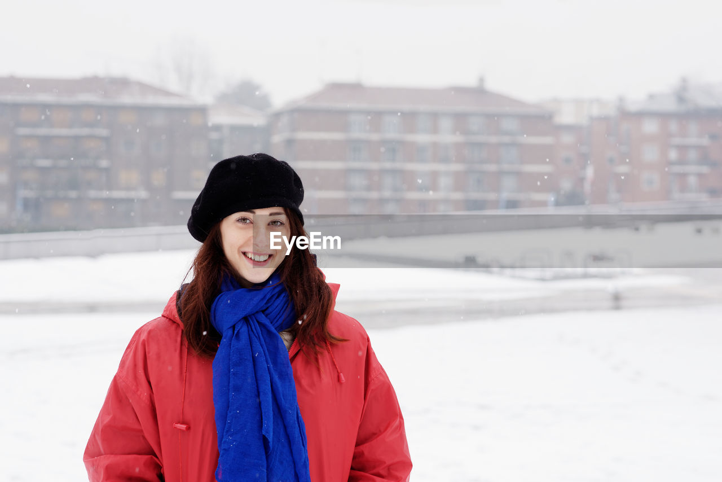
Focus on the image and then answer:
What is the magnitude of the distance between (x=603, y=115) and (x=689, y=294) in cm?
4096

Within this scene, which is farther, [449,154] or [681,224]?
[449,154]

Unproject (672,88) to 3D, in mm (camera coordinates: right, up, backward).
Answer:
(23694, 11622, -48906)

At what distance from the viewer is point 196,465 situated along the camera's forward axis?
3.57 ft

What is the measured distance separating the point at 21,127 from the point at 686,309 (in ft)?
131

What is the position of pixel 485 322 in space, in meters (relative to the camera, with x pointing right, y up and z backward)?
(1.68, -1.10, -8.64)

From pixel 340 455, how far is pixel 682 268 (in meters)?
21.3

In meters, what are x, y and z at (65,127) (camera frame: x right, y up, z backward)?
(-17.68, 6.80, -38.44)

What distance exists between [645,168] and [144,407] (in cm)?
5275

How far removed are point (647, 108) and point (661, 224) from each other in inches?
876

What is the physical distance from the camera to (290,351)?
115cm

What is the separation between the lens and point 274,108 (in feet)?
133

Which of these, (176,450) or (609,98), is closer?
(176,450)

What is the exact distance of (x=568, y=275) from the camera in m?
16.2

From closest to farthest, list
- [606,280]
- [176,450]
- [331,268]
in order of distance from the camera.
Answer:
[176,450] < [606,280] < [331,268]

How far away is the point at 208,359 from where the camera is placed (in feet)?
3.71

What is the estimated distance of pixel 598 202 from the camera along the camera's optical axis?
48438 mm

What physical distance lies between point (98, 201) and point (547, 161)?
2997 cm

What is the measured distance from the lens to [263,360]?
111 cm

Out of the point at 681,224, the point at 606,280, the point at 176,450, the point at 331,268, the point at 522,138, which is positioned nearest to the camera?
the point at 176,450

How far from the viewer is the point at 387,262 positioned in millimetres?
19688

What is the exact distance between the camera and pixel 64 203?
38.1 meters
